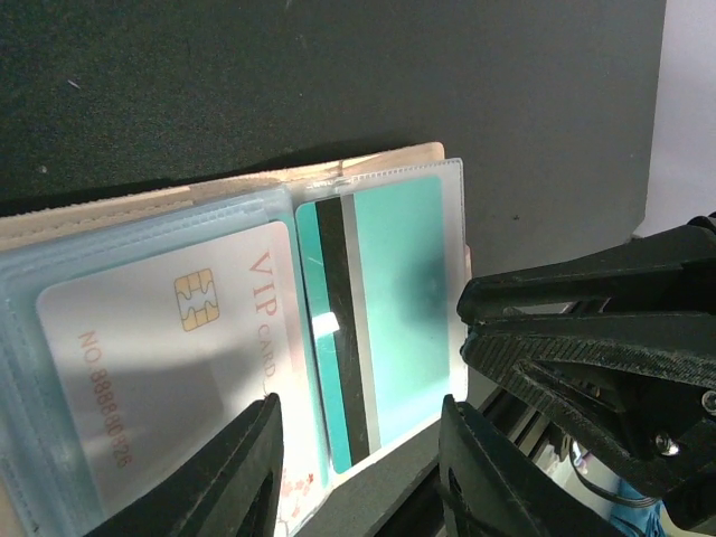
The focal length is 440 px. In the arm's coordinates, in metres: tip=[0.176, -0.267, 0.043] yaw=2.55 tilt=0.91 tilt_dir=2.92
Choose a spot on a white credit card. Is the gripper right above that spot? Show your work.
White credit card: at (165, 341)
Spot straight below the gripper: (283, 390)
Offset right in the image ≈ -0.030 m
Offset up in the image ≈ 0.021 m
Image right, in the arm's axes = (cos(yaw), sin(yaw)) = (cos(2.55), sin(2.55)) = (-0.830, 0.558)
Image up, in the arm's axes = (-sin(yaw), cos(yaw)) = (-0.558, -0.830)
Move = offset right × image right + offset up × image up = -0.030 × (-0.830, 0.558) + 0.021 × (-0.558, -0.830) = (0.013, -0.034) m
New position = tip + move = (0.176, -0.267) + (0.013, -0.034) = (0.189, -0.301) m
Distance to move = √(0.013² + (-0.034)²) = 0.036 m
Lined up (within 0.02 m)? 0.036 ≥ 0.02, so no
